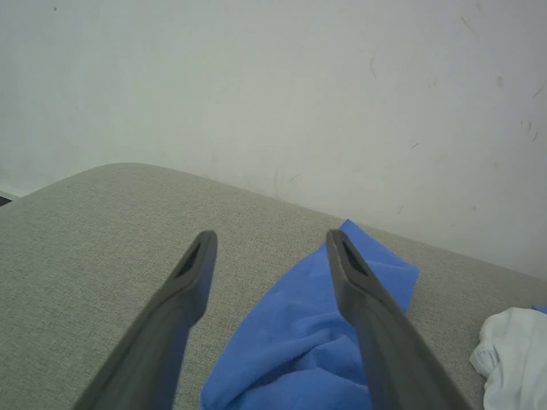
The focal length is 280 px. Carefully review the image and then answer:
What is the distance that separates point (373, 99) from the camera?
0.489 m

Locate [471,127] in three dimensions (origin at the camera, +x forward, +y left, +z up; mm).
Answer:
(467, -340, 132)

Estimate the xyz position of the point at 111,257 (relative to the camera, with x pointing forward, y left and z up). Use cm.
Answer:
(27.8, 15.7, -5.2)

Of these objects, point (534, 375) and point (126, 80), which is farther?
point (126, 80)

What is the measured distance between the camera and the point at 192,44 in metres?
0.528

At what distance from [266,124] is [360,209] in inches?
10.21

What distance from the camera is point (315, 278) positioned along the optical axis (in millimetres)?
288

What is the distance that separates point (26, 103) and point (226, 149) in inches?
21.02

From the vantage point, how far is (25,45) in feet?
2.016

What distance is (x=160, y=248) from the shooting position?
299 mm

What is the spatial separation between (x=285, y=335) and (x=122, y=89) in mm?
618

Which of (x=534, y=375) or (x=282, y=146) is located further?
(x=282, y=146)

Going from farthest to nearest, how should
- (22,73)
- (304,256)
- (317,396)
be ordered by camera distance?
(22,73) > (304,256) > (317,396)

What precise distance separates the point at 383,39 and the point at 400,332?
1.665 feet

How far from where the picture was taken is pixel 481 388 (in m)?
0.219

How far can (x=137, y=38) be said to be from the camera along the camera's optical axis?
547 mm

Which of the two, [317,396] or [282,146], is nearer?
[317,396]

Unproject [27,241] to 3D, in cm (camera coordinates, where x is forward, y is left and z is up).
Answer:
(28.4, 24.8, -3.7)

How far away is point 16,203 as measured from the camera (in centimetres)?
35.2

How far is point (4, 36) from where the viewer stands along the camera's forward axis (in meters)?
0.617

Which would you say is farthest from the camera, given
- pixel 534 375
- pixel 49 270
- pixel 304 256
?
pixel 304 256

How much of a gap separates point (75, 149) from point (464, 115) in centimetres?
86.4

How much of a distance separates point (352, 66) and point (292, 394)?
0.482m
